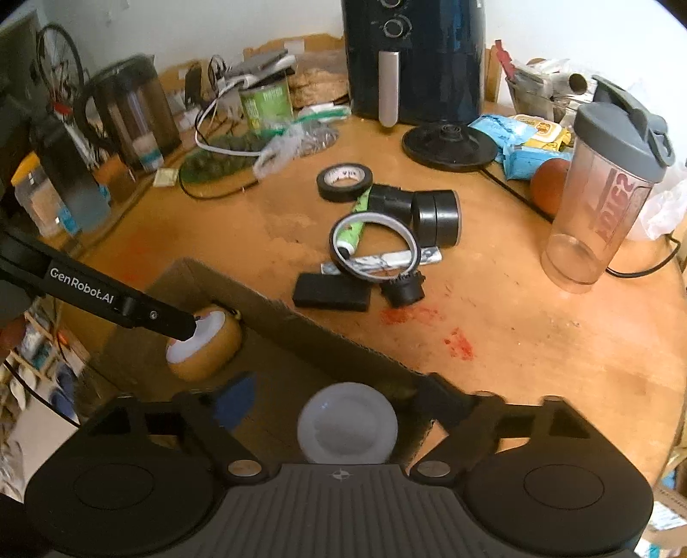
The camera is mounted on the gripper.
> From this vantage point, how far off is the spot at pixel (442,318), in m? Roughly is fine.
0.27 m
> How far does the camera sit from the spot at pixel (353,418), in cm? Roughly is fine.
17 cm
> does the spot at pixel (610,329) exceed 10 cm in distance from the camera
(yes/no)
yes
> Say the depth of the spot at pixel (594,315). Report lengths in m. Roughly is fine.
0.25 m
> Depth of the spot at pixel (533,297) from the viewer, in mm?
272 mm
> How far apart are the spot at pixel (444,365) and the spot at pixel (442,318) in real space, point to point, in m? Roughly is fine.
0.05 m
